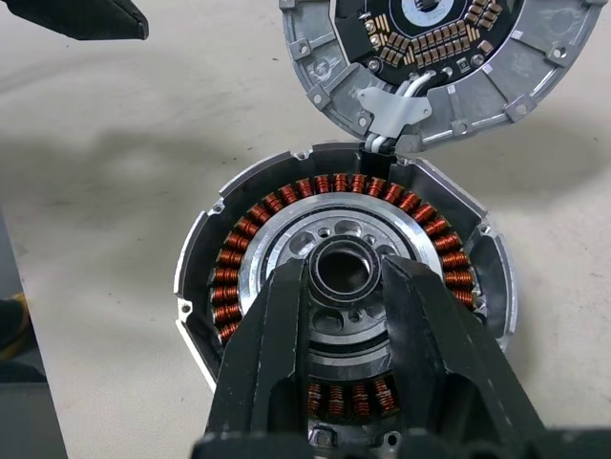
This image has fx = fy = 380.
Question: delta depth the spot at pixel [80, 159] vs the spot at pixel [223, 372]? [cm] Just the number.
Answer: 11.8

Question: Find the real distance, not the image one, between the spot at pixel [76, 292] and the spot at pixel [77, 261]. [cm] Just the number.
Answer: 1.4

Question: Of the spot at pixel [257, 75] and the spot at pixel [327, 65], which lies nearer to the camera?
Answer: spot at pixel [327, 65]

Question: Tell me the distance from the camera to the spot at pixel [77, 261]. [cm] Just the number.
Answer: 15.2

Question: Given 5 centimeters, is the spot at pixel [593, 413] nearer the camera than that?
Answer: no

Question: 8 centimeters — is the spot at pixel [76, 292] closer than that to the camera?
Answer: no

